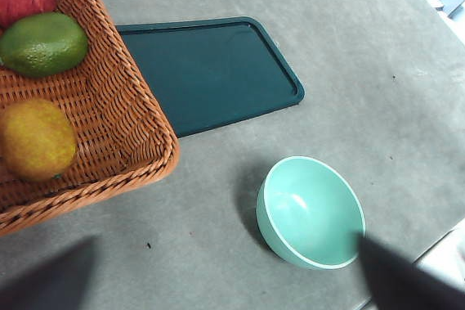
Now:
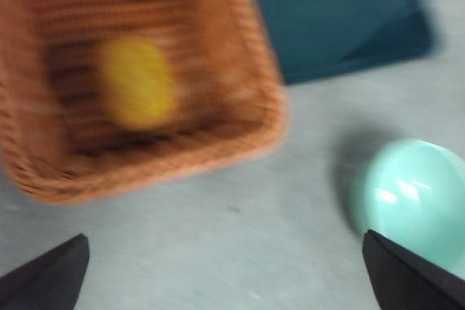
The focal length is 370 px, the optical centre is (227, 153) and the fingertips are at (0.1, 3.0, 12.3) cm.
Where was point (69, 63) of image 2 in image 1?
out of view
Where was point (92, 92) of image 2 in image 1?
[0, 157]
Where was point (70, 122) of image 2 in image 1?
out of view
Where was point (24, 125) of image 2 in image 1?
out of view
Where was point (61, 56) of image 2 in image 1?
out of view
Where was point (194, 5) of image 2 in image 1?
[89, 78]
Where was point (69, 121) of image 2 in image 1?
out of view
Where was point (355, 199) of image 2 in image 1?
[259, 219]
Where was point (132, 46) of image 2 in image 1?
[34, 105]
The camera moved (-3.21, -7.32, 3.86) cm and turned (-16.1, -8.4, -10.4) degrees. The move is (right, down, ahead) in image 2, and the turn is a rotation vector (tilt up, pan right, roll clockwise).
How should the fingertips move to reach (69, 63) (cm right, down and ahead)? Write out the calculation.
Match in image 1: out of view, so can't triangulate
Estimated depth: about 29.4 cm
Right of the camera: about -12.4 cm
Down from the camera: about -7.1 cm
From the fingertips = (right, down, depth) - fingertips = (-12.4, -7.1, 29.4) - (0.1, 3.0, 12.3) = (-12.5, -10.1, 17.1) cm
Between the fingers? no
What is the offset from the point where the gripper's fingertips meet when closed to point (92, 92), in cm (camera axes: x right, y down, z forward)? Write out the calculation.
Match in image 1: (0, 157)
Lens distortion: small
Without the rotation = (0, 157) rotated by (16.1, 8.4, 10.4) degrees = (72, 19)
Shift in y = 19 - 92 = -73 px
Pixels from centre = 19 - 153 = -134 px
Depth = (focal length * move down - pixels from centre * move ahead) / shift = (370 * (-7.32) - (-134) * 3.86) / (-73) = (-2708.4 - (-517.24)) / (-73) = -2191.16 / (-73) = 30.0 cm
Right of the camera = (x - centre x) * depth / focal length = (92 - 227) * 30.0 / 370 = -10.9 cm
Down from the camera = (y - centre y) * depth / focal length = (92 - 153) * 30.0 / 370 = -4.9 cm
From the fingertips = (right, down, depth) - fingertips = (-10.9, -4.9, 30.0) - (0.1, 3.0, 12.3) = (-11.0, -7.9, 17.7) cm
Between the fingers? no
